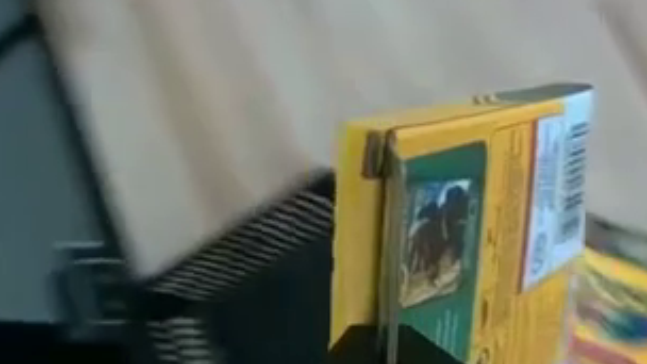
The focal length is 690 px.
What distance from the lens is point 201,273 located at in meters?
0.402

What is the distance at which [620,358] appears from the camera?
12.32 inches

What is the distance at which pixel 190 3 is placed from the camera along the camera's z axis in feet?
1.542

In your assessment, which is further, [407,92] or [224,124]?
[224,124]

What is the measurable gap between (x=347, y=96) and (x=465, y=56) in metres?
0.070

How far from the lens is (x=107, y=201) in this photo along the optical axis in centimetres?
48.0

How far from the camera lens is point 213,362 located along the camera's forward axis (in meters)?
0.418

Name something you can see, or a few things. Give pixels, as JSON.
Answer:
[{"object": "crayon box", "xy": [460, 230]}]

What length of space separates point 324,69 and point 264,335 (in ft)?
0.528

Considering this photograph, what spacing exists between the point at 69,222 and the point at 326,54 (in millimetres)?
1243

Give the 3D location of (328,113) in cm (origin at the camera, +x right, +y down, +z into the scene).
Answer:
(0.3, -3.9, 41.2)

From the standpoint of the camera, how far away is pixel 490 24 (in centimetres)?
37.6

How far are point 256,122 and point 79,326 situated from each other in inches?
6.37

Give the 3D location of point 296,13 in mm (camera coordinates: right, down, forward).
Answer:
(-16, -100, 432)

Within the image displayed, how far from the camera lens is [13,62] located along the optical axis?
1.656m

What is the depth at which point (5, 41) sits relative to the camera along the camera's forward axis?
167.6 cm

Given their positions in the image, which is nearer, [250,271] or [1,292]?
[250,271]

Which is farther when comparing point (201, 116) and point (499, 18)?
point (201, 116)
